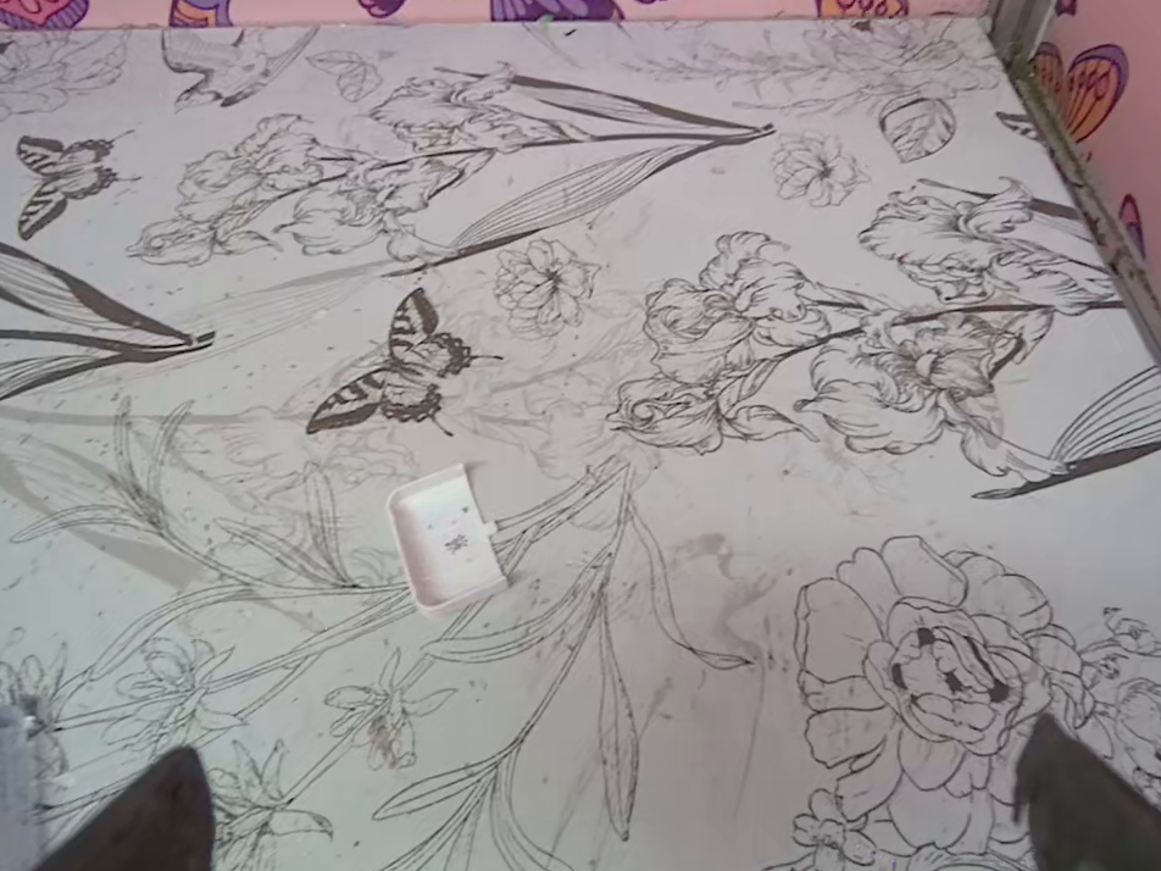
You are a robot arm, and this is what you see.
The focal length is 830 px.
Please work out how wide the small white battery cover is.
3.7 centimetres
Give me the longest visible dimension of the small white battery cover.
5.4 centimetres
